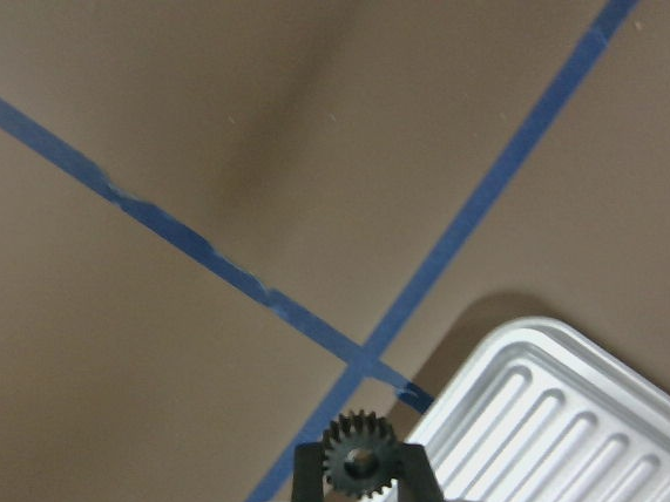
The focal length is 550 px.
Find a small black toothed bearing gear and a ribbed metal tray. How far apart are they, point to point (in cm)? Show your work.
Small black toothed bearing gear: at (359, 445), depth ≈ 14.9 cm
Ribbed metal tray: at (545, 431), depth ≈ 25.2 cm
Difference in the image plane ≈ 9.7 cm
Depth difference = 25.2 − 14.9 = 10.3 cm
Straight-line distance = √(difference in the image plane² + depth difference²) = √(9.7² + 10.3²) = 14.1 cm
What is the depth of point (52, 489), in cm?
25.4
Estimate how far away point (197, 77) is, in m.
0.214
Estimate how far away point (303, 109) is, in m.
0.218
